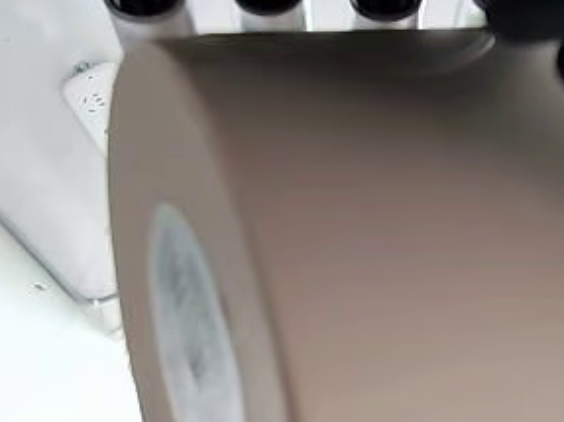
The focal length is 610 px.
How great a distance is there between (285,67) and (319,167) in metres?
0.018

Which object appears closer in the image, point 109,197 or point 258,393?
point 258,393

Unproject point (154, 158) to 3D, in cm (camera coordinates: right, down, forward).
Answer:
(-1.8, -0.8, 9.5)

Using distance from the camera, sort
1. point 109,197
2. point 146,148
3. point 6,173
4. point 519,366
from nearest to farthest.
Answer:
point 519,366 < point 146,148 < point 109,197 < point 6,173

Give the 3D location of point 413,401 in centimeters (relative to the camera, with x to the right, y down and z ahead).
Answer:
(1.6, 2.3, 7.0)

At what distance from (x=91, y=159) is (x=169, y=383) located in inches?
29.31

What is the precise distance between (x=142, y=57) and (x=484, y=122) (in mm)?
49

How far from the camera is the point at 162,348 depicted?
107 mm

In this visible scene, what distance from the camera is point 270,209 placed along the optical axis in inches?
2.78

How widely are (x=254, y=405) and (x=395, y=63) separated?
5.2 centimetres

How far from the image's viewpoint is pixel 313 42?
0.092m

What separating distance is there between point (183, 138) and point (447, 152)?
0.112ft

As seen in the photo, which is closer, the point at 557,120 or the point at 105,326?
the point at 557,120

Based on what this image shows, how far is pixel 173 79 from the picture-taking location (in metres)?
0.083

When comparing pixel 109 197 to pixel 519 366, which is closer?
pixel 519 366

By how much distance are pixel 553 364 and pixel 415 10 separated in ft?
0.271

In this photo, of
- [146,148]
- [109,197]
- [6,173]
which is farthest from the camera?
[6,173]

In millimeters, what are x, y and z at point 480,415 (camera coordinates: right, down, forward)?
(24, 25, 71)

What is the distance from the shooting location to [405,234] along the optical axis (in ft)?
0.238

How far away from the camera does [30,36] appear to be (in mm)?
764

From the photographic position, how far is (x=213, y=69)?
3.24 inches

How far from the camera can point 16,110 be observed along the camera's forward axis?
77.6 cm

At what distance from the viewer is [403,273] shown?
71 millimetres
